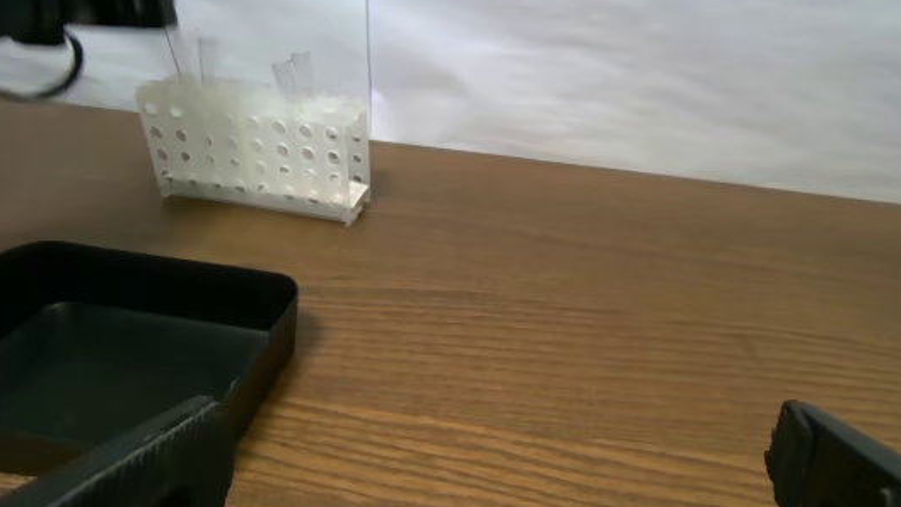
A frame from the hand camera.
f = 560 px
<question>left shift needed to align gripper with the tray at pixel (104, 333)? (yes/no)</question>
<answer>Yes</answer>
<question>Forward gap along the gripper's axis between gripper tips and the tray? Answer in meters. Digits only.</question>
<answer>0.208</answer>
